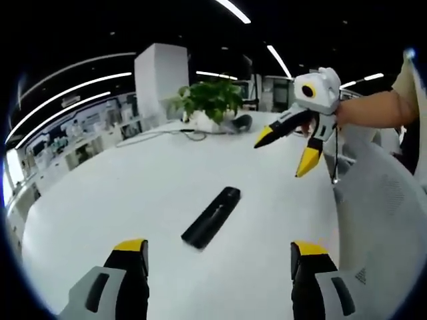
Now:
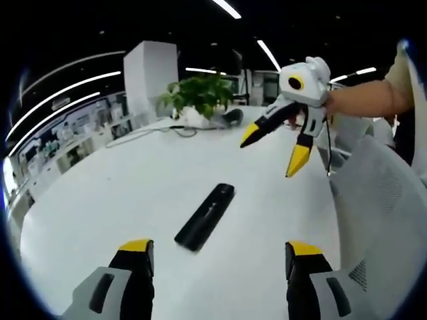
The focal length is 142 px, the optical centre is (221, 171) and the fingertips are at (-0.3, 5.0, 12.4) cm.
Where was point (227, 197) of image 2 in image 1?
[234, 200]
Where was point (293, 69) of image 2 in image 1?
[306, 78]
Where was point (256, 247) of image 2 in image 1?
[261, 248]
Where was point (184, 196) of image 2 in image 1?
[192, 197]
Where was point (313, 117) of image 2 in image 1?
[324, 123]
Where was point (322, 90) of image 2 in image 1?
[333, 98]
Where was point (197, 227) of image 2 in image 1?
[203, 226]
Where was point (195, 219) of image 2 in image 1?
[201, 219]
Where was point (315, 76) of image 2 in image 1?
[326, 85]
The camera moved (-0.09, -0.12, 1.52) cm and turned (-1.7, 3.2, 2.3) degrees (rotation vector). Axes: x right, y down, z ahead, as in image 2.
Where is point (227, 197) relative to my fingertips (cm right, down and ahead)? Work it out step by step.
In image 1: (234, 200)
Lens distortion: small
With the camera's turn undone = (234, 200) rotated by (1.7, -3.2, -2.3) degrees = (227, 195)
Disparity in y = 195 − 197 = -2 px, too small to triangulate
Estimated depth ≈ 25.9 cm
Right of the camera = (x − centre x) × depth / focal length = (227 − 221) × 25.9 / 142 = 1.1 cm
Down from the camera = (y − centre y) × depth / focal length = (197 − 171) × 25.9 / 142 = 4.7 cm
Offset = (right, down, depth) − fingertips = (1.1, 4.7, 25.9) − (-0.3, 5.0, 12.4) = (1.4, -0.3, 13.5) cm
Would closing now pinch that exact spot? no
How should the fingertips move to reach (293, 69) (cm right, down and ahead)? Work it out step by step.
In image 1: (306, 78)
Lens distortion: too large to triangulate
Estimated depth ≈ 15.5 cm
Right of the camera ≈ 11.1 cm
Down from the camera ≈ -15.7 cm
Offset = (right, down, depth) − fingertips = (11.1, -15.7, 15.5) − (-0.3, 5.0, 12.4) = (11.4, -20.7, 3.1) cm
Would closing now pinch that exact spot? no
